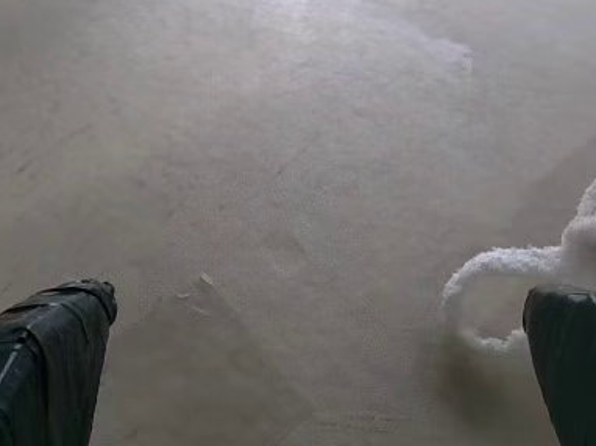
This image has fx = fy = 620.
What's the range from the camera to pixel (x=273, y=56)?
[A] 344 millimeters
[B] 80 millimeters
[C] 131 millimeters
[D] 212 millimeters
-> D
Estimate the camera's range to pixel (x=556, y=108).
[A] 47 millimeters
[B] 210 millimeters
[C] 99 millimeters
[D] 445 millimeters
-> B
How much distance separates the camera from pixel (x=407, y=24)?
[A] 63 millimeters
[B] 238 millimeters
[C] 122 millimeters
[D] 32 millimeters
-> B
